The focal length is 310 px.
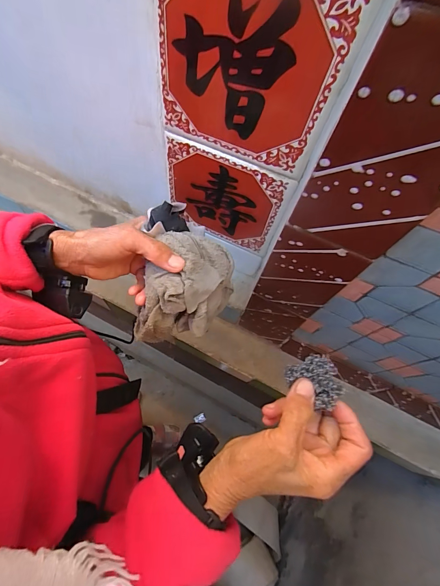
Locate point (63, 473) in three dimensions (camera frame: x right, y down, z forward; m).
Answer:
(-0.122, 0.138, 0.225)

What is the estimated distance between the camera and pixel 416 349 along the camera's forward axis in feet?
1.17

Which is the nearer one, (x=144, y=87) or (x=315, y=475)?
(x=315, y=475)

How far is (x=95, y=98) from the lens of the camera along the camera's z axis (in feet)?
1.07

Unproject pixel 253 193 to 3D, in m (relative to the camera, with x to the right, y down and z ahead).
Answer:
(0.031, -0.110, 0.344)

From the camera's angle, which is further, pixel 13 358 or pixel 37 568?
pixel 13 358

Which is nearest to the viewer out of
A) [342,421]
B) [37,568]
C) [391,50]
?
[37,568]

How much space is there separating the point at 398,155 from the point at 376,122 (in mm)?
23

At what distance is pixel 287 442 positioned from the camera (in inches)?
9.71

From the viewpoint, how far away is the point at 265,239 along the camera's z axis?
408mm

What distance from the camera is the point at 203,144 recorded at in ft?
1.03

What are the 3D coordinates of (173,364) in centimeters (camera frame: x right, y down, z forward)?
(-20.0, 27.7, 120.4)

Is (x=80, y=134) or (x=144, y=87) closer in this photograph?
(x=144, y=87)

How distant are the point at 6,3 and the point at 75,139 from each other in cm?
14.5

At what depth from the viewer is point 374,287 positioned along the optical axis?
0.29 m

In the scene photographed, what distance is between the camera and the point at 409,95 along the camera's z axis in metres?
0.15

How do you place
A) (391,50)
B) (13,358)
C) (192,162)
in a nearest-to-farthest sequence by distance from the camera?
(391,50) < (13,358) < (192,162)

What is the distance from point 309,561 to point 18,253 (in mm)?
1046

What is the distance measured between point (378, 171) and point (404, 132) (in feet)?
0.09

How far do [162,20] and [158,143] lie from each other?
126 millimetres

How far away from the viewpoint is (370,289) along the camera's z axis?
0.982 feet

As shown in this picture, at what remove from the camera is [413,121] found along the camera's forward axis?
0.533ft

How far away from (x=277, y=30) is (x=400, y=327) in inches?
10.90
